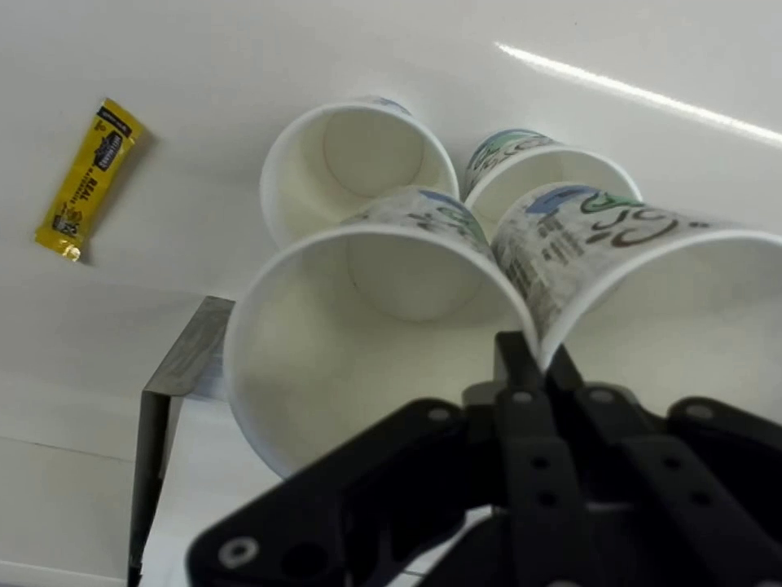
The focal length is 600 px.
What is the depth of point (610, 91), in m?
0.353
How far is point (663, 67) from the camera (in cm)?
34.7
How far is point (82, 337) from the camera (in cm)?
42.2
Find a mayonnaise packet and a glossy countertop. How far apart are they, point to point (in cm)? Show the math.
Mayonnaise packet: pixel (90, 178), depth ≈ 36.3 cm
Glossy countertop: pixel (713, 33), depth ≈ 33.8 cm
Offset in the image plane ≈ 37.4 cm
Depth offset = 36.3 - 33.8 = 2.5 cm
Total distance = √(offset in the image plane² + depth offset²) = √(37.4² + 2.5²) = 37.5 cm
